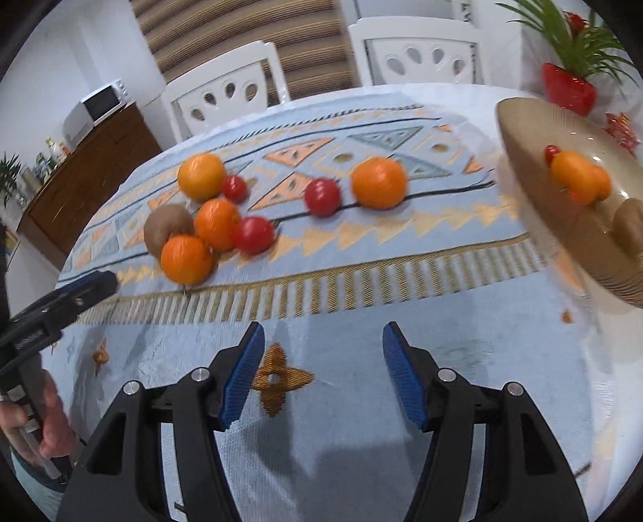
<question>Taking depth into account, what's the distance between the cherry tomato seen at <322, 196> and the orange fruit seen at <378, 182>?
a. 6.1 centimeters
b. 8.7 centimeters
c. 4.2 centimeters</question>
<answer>c. 4.2 centimeters</answer>
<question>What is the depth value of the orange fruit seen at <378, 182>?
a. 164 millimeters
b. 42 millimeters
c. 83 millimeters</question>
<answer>a. 164 millimeters</answer>
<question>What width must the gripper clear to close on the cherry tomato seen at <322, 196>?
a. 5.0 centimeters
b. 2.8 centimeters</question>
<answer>b. 2.8 centimeters</answer>
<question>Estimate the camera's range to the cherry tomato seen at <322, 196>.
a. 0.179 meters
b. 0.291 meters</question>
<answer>a. 0.179 meters</answer>
